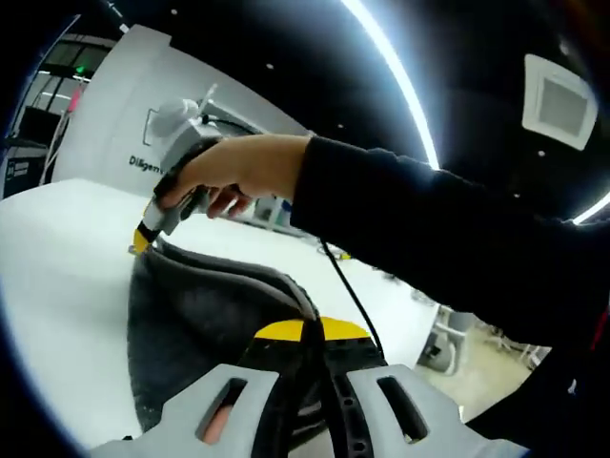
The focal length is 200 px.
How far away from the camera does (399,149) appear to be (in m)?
3.395

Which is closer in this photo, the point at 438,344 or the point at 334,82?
the point at 438,344

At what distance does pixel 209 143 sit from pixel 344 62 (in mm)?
2533

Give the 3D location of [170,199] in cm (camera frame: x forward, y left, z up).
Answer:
(18.3, 15.2, 3.1)

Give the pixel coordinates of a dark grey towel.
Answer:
[200,324]

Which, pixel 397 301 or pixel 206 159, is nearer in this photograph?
pixel 206 159

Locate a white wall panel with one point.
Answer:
[124, 106]

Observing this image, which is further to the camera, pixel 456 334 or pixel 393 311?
pixel 456 334

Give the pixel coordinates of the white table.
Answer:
(56, 248)

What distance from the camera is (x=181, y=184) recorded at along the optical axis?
181mm

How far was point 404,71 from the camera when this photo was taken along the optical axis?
1342 millimetres

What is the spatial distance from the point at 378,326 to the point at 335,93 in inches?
117.16

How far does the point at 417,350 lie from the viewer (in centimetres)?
29.1

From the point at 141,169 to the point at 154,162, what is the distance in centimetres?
20.3

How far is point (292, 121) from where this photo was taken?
3255mm

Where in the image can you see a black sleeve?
(429, 229)

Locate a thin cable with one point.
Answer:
(352, 293)

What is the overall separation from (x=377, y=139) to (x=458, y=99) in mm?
1853

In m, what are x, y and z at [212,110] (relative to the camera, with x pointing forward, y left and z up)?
(1.898, 1.139, 1.391)

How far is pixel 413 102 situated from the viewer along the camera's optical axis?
5.695 feet

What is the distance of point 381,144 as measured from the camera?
344.3 centimetres

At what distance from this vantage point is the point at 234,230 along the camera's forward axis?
922mm
